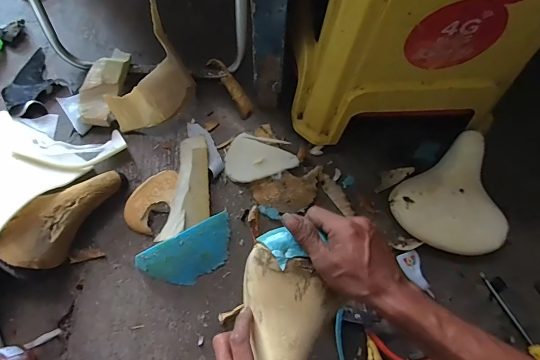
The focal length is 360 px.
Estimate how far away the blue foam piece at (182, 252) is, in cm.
63.1
